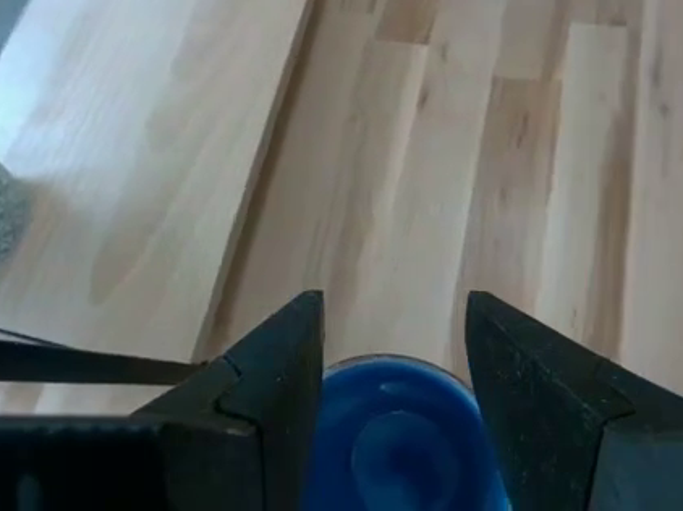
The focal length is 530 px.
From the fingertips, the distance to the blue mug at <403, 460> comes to 17 cm.
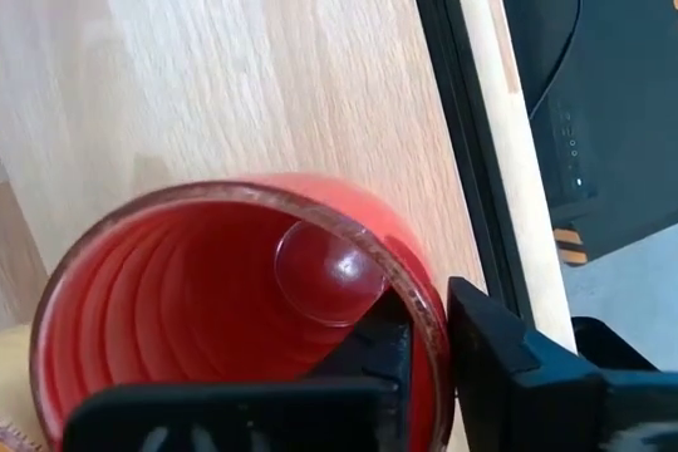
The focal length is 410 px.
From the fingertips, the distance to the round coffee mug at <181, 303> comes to 8 cm.
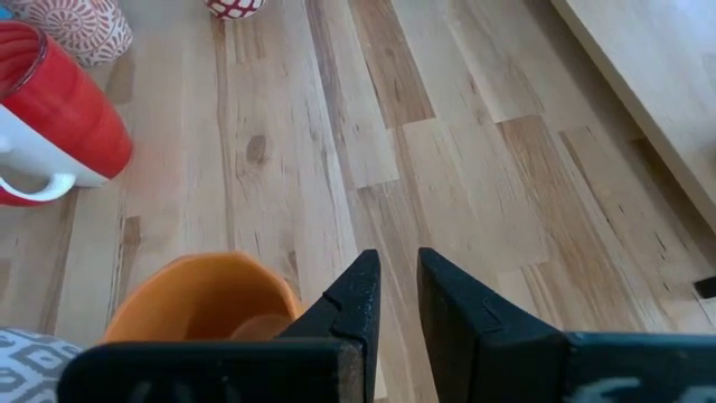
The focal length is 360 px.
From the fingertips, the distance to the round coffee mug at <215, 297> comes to 13 cm.
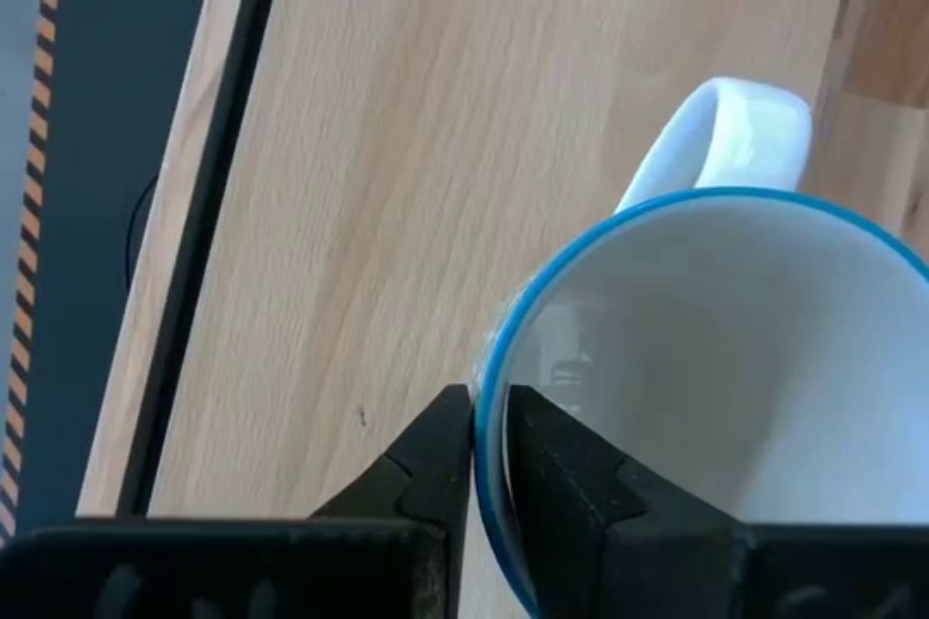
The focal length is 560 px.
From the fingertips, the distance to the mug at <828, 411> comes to 7 cm.
